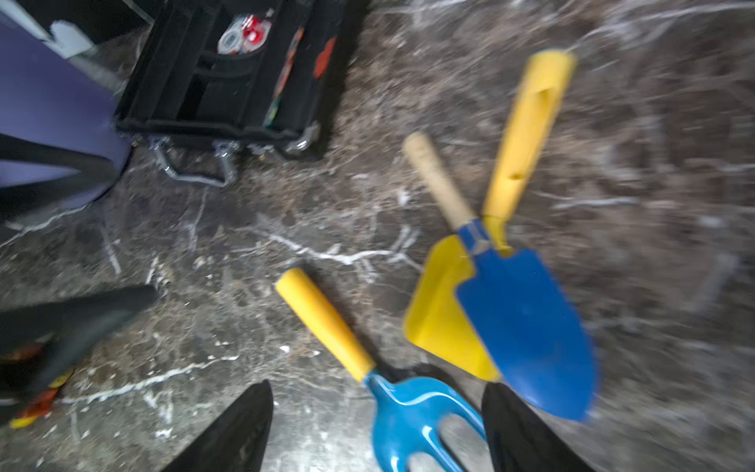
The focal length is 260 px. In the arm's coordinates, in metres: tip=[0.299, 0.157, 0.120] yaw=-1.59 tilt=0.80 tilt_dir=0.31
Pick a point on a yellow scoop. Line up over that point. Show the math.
Yellow scoop: pixel (439, 328)
Going straight down, the gripper lands at: (423, 359)
Offset right in the image ≈ 0.013 m
Offset up in the image ≈ 0.021 m
Image right, in the arm's axes = (cos(yaw), sin(yaw)) = (cos(-1.59), sin(-1.59)) = (-0.019, -1.000)
Image up, in the arm's axes = (-sin(yaw), cos(yaw)) = (1.000, -0.019)
Move = offset right * image right + offset up * image up = 0.013 * (-0.019, -1.000) + 0.021 * (1.000, -0.019) = (0.021, -0.013) m
Target = tip + move = (0.299, 0.157) + (0.021, -0.013) = (0.320, 0.144) m
Length of the move = sqrt(0.021^2 + (-0.013)^2) = 0.025 m
Lined up already (within 0.02 m)? 0.025 >= 0.02, so no
